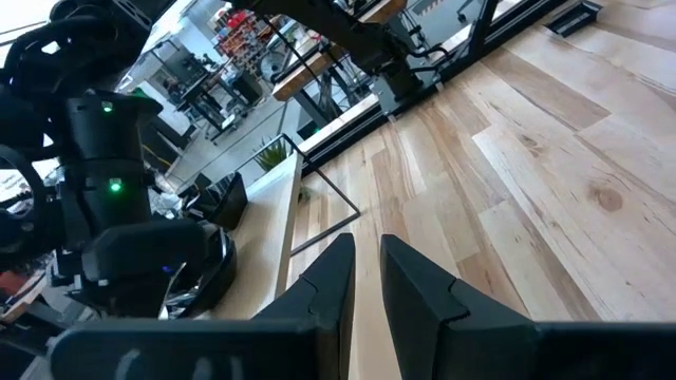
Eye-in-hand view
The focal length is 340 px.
The distance between the camera and the point at (68, 93) comes out to 9.5 inches.
The distance from the point at (295, 78) to the point at (362, 337) is 62.1 inches.
Seen from the camera, the point at (586, 221) lies at a depth of 12.5 inches.
The point at (533, 39) has a depth from the camera of 23.0 inches.
